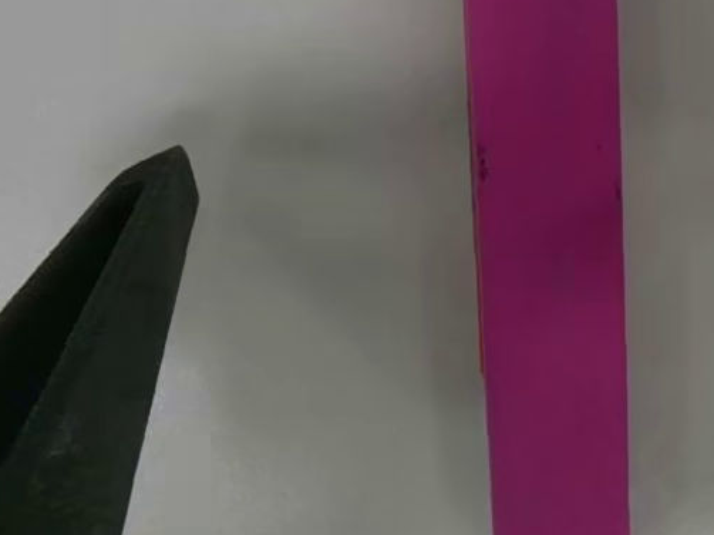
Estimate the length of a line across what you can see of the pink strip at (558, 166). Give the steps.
Physical size ≈ 1.8 cm
Opposite edges: (473, 169), (620, 164)
Size in pixels = √((620 - 473)² + (169 - 164)²) = 147 px
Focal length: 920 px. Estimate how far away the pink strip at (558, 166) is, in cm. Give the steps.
Distance from the camera = focal length · physical size / size in pixels = 920 · 1.8 / 147 = 11.3 cm
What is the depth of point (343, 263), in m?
0.139
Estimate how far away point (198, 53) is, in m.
0.135
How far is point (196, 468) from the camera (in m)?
0.143
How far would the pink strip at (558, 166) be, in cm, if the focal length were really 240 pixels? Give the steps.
Distance from the camera = focal length · physical size / size in pixels = 240 · 1.8 / 147 = 2.9 cm
